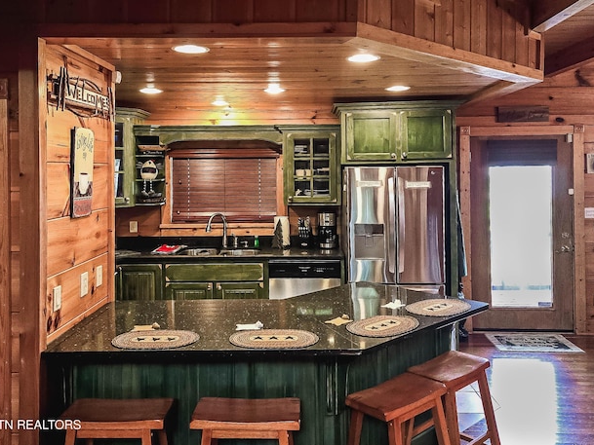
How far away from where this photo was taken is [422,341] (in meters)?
3.14

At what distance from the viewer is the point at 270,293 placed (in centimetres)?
518

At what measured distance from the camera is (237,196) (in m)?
5.90

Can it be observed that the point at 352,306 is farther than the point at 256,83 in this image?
No

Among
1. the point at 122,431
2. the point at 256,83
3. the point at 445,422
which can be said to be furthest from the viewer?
the point at 256,83

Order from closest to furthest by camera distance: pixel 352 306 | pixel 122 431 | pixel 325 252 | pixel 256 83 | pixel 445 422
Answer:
pixel 122 431
pixel 445 422
pixel 352 306
pixel 256 83
pixel 325 252

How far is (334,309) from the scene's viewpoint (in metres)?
3.23

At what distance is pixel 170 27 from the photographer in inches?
100

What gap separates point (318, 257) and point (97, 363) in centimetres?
284

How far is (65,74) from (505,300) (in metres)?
4.88

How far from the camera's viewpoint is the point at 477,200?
6.00 meters

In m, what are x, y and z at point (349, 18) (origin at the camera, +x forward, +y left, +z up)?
(2.58, -0.24, 0.91)

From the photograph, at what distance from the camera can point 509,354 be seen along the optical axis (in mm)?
5133

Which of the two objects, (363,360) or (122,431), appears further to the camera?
(363,360)

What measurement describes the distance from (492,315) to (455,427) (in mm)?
3520

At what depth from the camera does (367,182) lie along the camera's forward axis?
5048mm

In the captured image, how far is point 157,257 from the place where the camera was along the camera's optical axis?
5.18 metres

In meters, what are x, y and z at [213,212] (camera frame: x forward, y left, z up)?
(5.92, 0.86, 0.10)

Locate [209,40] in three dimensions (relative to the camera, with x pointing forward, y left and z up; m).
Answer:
(2.62, 0.40, 0.83)

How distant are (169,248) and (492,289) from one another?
3.34 metres

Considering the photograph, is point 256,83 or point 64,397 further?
point 256,83

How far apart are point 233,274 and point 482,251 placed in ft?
8.62

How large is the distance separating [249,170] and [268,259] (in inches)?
45.0
